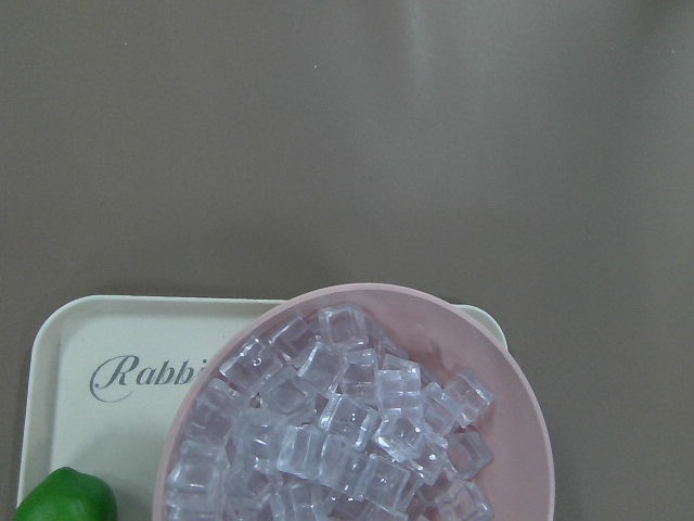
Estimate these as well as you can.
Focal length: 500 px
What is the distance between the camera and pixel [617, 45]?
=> In this image, the depth of pixel [617, 45] is roughly 46.2 centimetres.
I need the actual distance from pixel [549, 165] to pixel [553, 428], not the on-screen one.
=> The straight-line distance between pixel [549, 165] and pixel [553, 428] is 21.0 centimetres.
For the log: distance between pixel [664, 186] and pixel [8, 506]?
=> The 3D distance between pixel [664, 186] and pixel [8, 506] comes to 54.4 centimetres.
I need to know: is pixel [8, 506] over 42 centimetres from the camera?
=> no
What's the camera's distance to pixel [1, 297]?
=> Pixel [1, 297] is at a depth of 29.6 centimetres.
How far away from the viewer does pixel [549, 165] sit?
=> The image puts pixel [549, 165] at a depth of 41.9 centimetres.
